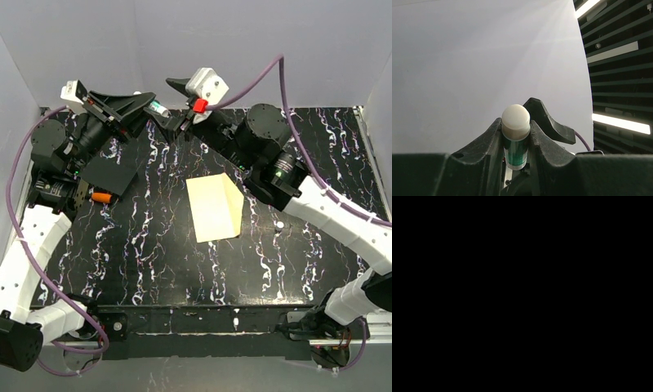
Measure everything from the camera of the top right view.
From where the picture was taken, the glue stick @ (515, 141) is about 12 centimetres away.
The range from the camera to the spot at (648, 94) is 194 centimetres.
The nearer to the camera, of the spot at (618, 148) and the spot at (422, 164), is the spot at (422, 164).
Measured from the camera, the farther of the spot at (500, 85) and the spot at (579, 187) is the spot at (500, 85).
